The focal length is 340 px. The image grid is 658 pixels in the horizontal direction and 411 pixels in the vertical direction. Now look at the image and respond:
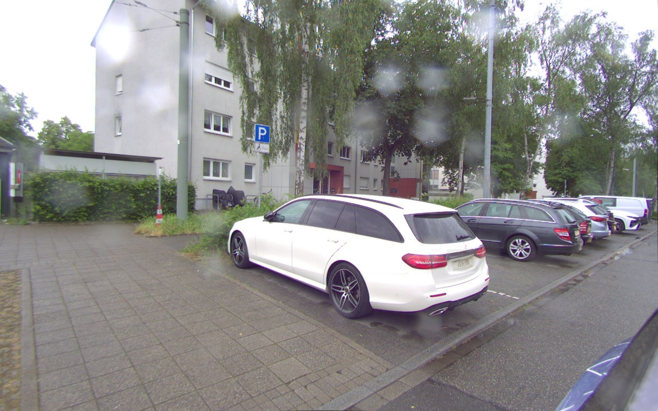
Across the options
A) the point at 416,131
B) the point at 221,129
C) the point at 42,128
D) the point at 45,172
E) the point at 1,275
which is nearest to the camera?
the point at 1,275

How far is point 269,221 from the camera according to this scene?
227 inches

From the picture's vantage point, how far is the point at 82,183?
11.3 metres

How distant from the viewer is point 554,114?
28.4 m

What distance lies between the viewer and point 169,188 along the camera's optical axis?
42.9 ft

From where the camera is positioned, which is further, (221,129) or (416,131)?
(416,131)

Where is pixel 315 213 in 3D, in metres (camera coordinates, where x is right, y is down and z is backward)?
(-0.13, 0.17, -4.93)

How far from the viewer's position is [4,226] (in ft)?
32.4

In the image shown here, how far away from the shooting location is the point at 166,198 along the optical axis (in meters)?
13.2

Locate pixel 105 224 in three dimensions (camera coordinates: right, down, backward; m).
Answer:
(-7.18, 0.72, -11.15)

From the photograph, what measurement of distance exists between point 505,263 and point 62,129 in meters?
82.4

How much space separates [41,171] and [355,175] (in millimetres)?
25875

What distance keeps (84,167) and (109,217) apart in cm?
188

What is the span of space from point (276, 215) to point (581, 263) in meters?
7.53

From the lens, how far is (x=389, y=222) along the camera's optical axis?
411 cm

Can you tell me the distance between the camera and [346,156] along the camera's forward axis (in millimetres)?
32347

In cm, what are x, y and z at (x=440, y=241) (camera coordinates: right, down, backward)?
(132, 43, -386)

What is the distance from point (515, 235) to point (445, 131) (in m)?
16.1

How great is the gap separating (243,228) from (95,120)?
24.0 metres

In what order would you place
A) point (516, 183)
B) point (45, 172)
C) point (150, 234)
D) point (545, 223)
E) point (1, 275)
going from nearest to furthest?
point (1, 275), point (545, 223), point (150, 234), point (45, 172), point (516, 183)

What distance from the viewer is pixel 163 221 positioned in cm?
1004

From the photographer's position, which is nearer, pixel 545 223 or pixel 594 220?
pixel 545 223

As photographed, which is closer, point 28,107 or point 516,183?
point 516,183
